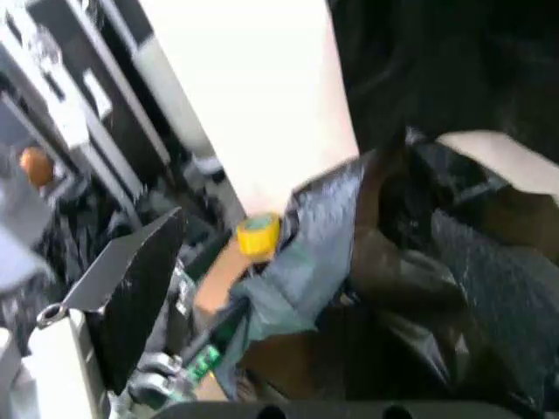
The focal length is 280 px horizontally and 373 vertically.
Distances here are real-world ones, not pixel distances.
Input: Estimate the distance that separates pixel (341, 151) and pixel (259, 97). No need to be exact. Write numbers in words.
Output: twenty-one centimetres
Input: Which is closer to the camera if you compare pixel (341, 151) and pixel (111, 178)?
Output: pixel (341, 151)
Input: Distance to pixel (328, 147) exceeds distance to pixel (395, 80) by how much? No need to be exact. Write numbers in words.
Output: twenty-two centimetres
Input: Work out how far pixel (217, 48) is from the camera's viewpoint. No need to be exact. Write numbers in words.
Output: sixty-five centimetres
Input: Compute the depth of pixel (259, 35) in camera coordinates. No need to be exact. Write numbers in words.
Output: fifty-six centimetres
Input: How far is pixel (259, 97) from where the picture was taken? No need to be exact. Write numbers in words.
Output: sixty-five centimetres
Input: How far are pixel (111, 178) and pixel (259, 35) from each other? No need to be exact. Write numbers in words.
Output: seventy-five centimetres
